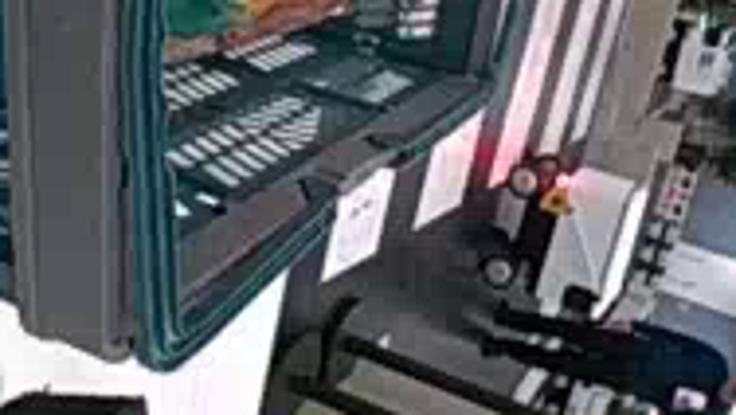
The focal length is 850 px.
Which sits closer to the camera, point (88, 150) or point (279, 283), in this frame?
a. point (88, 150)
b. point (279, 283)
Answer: a.
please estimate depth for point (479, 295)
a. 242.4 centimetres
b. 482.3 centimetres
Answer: b.
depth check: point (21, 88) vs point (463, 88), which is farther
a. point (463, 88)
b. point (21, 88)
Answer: a.
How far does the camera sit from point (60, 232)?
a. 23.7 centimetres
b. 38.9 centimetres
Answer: a.
